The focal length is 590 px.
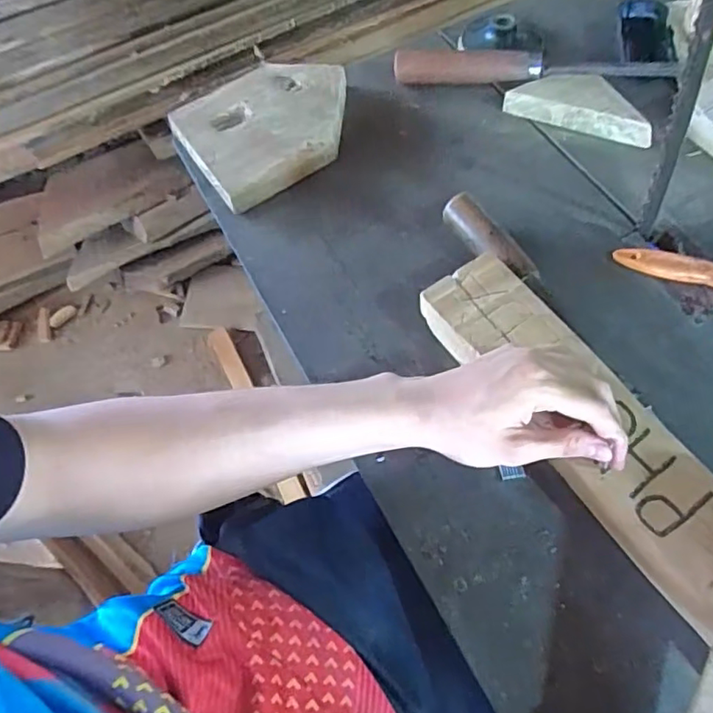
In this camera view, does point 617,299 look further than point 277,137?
No

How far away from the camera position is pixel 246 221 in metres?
0.573

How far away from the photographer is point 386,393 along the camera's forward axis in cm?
38.8

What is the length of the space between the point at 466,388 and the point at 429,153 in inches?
12.34

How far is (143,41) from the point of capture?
1323 mm

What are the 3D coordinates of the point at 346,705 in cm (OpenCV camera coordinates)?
(-0.5, 22.1, 36.4)

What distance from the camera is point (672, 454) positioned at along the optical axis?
0.375 meters

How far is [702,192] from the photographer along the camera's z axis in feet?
1.721

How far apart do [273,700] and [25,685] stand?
125mm

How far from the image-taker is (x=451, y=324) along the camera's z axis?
0.448m

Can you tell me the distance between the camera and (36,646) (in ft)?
1.066

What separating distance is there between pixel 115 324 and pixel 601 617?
131.7cm

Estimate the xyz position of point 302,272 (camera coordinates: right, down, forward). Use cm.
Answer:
(-4.6, -7.4, 53.5)

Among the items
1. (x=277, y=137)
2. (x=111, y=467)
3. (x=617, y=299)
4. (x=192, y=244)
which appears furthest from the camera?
(x=192, y=244)

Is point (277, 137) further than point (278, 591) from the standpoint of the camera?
Yes

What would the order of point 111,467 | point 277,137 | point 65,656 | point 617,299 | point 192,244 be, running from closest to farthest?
point 65,656
point 111,467
point 617,299
point 277,137
point 192,244

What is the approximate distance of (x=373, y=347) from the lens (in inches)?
19.22

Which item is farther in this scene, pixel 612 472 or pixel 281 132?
pixel 281 132

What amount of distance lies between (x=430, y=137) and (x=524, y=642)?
18.54 inches

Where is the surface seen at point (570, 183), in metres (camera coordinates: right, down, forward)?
(0.203, -0.163, 0.548)

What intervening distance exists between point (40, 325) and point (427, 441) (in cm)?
132.7

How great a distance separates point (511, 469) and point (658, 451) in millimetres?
100

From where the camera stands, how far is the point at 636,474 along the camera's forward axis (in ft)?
1.220
